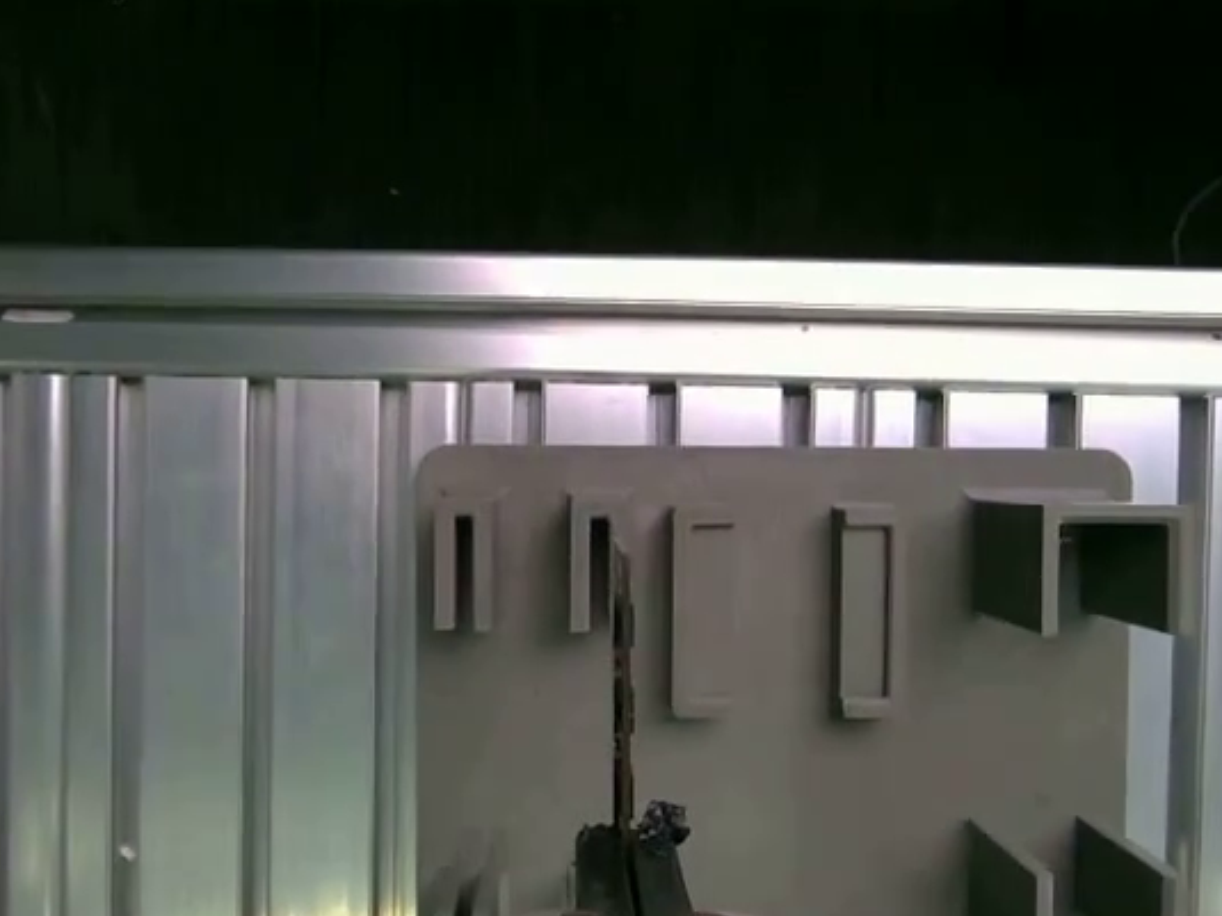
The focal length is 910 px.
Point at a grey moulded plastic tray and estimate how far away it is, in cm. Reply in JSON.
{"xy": [882, 652], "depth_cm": 25.2}
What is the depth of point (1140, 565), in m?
0.236
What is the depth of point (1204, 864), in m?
0.269
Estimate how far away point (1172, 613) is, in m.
0.225
